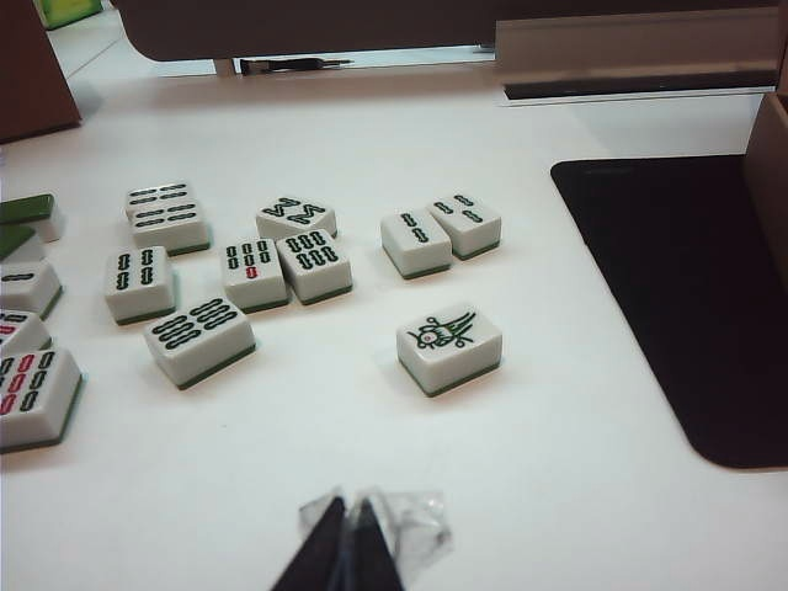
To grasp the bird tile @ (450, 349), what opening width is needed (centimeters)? Around 4.8 centimeters across.
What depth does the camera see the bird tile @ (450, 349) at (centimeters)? Around 26.0 centimeters.
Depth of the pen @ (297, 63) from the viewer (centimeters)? Approximately 68.9 centimeters.
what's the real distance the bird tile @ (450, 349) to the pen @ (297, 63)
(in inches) ~21.7 inches
